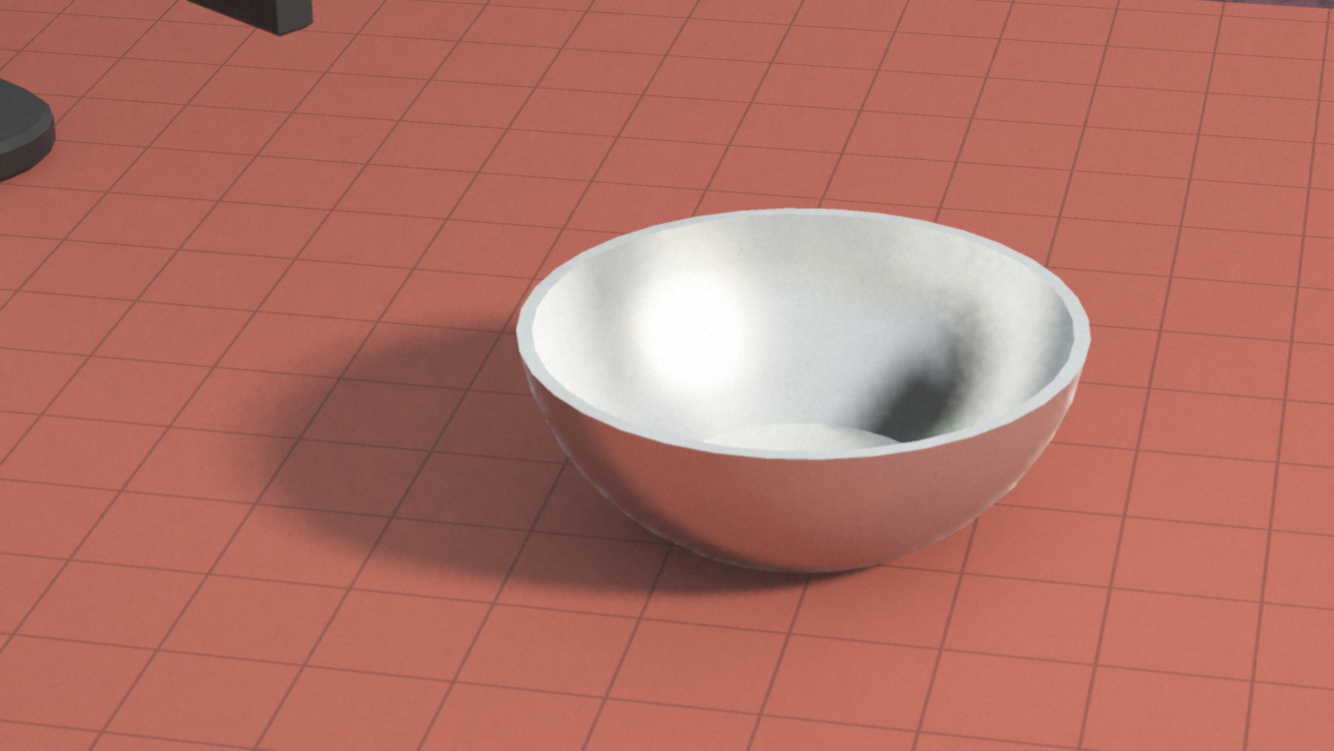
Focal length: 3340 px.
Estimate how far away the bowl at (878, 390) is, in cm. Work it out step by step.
Physical size ≈ 10.0 cm
Edge pixels: (531, 390), (1075, 390)
Size in the image = 1075 − 531 = 544 px
Distance = focal length × physical size ÷ size in the image = 3340 × 10.0 ÷ 544 = 61.4 cm
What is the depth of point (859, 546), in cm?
60.4
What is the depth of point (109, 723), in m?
0.585
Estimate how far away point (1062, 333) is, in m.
0.638
